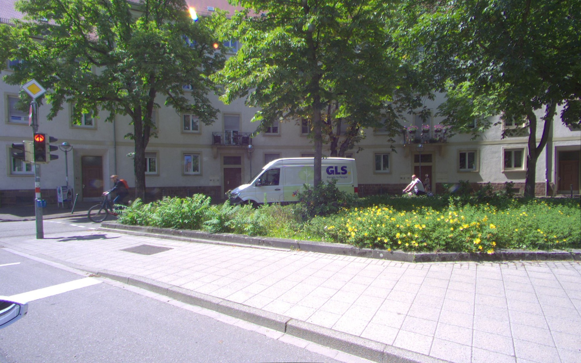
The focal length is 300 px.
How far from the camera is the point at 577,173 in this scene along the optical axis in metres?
21.0

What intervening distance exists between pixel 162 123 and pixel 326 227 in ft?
63.3

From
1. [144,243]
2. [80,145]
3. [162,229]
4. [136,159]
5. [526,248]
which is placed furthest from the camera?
[80,145]

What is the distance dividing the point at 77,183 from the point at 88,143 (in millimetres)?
2609

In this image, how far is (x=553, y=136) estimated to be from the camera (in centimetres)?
2099

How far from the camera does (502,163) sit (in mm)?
22125

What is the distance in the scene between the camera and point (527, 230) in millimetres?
5040

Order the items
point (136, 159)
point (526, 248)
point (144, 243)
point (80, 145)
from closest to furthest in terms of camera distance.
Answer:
point (526, 248)
point (144, 243)
point (136, 159)
point (80, 145)

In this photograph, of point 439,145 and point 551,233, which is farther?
point 439,145

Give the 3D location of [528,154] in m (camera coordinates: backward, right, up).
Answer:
(-21.54, 17.23, 2.26)

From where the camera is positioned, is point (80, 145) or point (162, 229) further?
point (80, 145)

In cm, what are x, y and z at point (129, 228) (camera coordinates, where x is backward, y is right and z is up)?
(-930, -507, -125)

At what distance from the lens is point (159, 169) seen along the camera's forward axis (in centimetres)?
2169

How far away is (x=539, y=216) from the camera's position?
5486 millimetres

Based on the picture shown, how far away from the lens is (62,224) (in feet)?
37.3

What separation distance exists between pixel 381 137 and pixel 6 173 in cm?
2529

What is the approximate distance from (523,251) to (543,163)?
21919 millimetres

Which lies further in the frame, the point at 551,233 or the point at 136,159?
the point at 136,159

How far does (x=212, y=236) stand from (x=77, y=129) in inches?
700

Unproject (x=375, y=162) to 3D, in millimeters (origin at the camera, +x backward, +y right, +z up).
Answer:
(-24491, 6985, 1947)

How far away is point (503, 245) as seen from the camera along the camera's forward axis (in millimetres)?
5050

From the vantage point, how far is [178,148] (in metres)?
22.2

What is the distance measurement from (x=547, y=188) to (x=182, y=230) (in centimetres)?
2477
